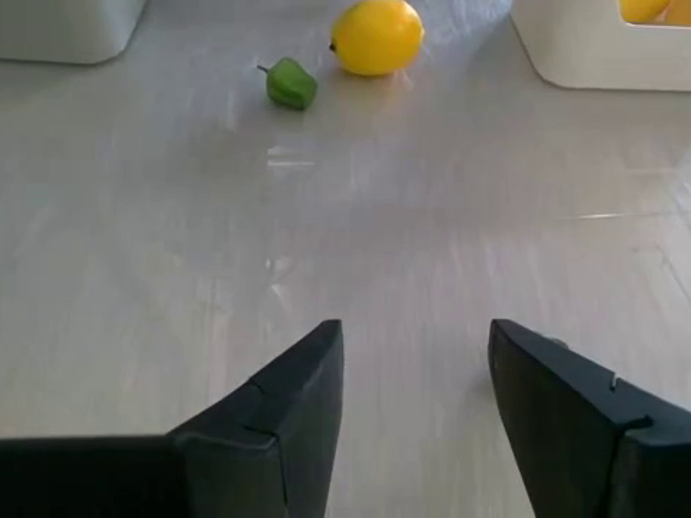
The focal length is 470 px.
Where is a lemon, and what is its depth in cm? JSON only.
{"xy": [377, 36], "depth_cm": 32.1}
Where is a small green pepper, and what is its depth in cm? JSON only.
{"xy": [290, 82], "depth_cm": 30.8}
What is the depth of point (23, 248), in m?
0.244
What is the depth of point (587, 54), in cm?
33.8
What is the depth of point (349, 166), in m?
0.302
